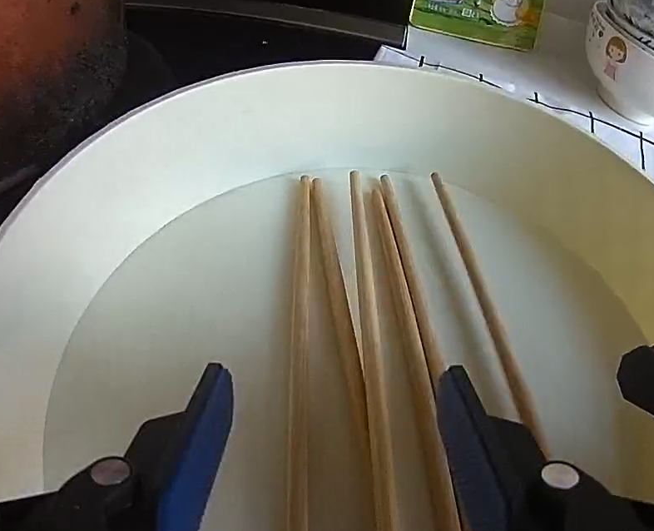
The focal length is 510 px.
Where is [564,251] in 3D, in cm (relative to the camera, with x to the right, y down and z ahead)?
(11.8, -0.6, 23.5)

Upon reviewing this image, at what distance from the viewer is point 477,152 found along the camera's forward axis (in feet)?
0.771

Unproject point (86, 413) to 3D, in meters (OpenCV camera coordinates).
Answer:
(-0.085, 0.053, 0.161)

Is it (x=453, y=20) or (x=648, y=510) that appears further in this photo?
(x=453, y=20)

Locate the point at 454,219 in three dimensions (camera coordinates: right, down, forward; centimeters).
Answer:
(6.0, -2.2, 23.4)

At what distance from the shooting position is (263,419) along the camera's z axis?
171 millimetres

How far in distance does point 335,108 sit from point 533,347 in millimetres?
136

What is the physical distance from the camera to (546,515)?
0.230ft

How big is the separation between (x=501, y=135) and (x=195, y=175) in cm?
14.1

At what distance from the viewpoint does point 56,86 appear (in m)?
0.159

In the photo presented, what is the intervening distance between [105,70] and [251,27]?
23.3 centimetres

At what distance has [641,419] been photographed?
185 millimetres

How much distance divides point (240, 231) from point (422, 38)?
0.290 meters

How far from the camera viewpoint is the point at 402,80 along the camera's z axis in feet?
0.708

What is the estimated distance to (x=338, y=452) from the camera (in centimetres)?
16.6

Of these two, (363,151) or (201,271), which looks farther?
(363,151)

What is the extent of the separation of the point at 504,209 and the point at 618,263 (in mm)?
64

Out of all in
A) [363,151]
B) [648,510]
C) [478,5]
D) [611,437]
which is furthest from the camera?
[478,5]

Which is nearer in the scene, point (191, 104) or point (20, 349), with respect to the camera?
point (20, 349)

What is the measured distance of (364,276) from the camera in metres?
0.210

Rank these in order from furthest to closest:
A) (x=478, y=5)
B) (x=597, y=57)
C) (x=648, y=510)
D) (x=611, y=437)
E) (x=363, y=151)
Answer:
(x=478, y=5), (x=597, y=57), (x=363, y=151), (x=611, y=437), (x=648, y=510)

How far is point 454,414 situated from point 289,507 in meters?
0.077

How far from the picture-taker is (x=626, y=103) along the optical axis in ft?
1.208
